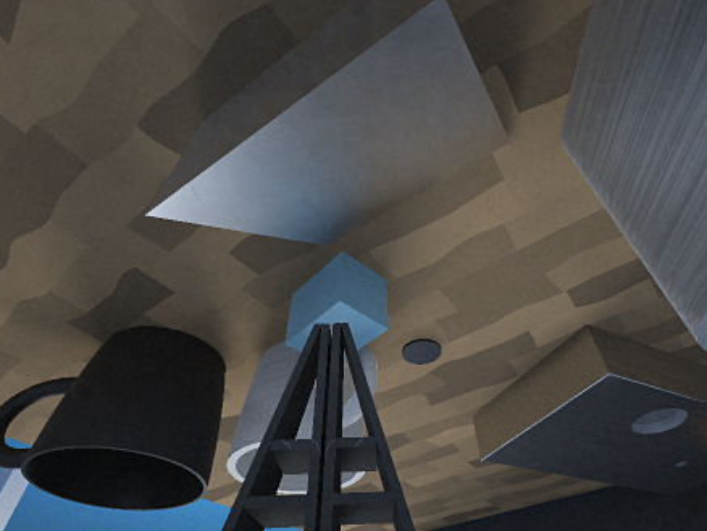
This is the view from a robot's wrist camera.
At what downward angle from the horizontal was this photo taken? About 47 degrees.
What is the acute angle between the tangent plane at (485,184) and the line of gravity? About 90 degrees.
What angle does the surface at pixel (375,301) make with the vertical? About 0 degrees.
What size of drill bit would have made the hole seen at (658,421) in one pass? About 1.4 in.
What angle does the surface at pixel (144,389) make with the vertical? About 4 degrees.
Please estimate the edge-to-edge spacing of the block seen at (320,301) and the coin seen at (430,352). About 1.9 in.
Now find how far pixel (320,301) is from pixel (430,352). About 3.9 in.
